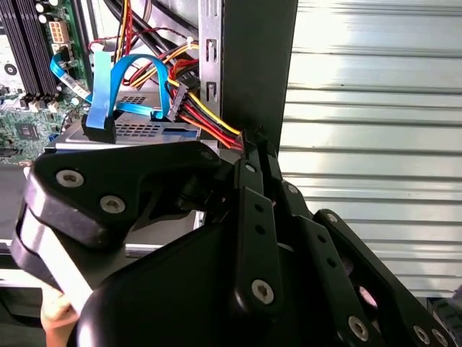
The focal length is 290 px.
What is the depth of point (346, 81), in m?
0.328
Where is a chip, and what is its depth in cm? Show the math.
Position in the image: (26, 130)
Edge pixels: (17, 131), (36, 131)
Apparent span = 36 - 17 = 19 px
True span ≈ 2.3 cm
Distance from the camera = focal length · true span / apparent span = 290 · 2.3 / 19 = 35.1 cm
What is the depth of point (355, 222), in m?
0.440
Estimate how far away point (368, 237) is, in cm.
45.5
